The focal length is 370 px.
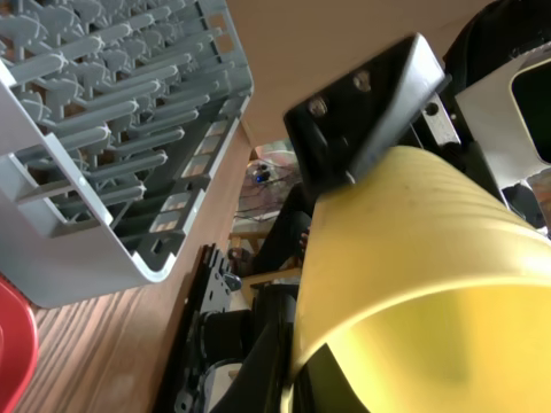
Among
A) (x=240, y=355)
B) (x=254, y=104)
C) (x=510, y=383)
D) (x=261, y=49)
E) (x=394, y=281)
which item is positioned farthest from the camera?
(x=254, y=104)

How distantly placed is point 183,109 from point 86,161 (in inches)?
6.50

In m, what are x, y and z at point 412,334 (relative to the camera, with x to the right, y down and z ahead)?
(0.045, 0.042, 0.118)

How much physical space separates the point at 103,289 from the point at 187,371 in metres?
0.183

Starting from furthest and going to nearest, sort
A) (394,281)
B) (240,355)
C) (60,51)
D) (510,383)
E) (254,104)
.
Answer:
(254,104) > (240,355) > (60,51) > (510,383) > (394,281)

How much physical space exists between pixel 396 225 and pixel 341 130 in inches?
2.49

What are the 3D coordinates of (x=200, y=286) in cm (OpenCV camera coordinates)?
(-10.2, 10.9, 51.4)

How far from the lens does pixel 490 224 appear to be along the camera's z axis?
0.073 meters

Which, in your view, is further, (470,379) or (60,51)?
(60,51)

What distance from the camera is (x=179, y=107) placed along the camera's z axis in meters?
0.492

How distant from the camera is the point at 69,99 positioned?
334mm

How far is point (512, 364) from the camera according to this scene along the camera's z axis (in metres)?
0.099

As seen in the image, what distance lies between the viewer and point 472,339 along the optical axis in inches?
4.31

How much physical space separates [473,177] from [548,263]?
100 mm

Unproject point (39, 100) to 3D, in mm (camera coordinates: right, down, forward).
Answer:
(-190, -86, 308)

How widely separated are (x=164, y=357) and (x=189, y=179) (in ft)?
0.678

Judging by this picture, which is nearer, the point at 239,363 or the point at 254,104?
the point at 239,363

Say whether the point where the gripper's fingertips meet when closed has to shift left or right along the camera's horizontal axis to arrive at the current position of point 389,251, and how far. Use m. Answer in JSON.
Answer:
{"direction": "right", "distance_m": 0.018}

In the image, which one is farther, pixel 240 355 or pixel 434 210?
pixel 240 355

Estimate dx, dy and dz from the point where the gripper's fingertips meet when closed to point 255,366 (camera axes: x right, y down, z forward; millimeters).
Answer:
(-8, -5, -27)

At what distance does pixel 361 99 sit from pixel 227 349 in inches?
15.31

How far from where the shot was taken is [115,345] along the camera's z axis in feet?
1.203

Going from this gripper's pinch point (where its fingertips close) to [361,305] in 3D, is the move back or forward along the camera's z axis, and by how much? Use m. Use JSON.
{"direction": "back", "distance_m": 0.032}

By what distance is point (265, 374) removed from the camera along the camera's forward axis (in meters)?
0.065

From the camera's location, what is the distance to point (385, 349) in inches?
4.59

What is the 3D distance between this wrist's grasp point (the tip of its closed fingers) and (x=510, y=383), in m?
0.063

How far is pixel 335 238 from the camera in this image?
8.7cm
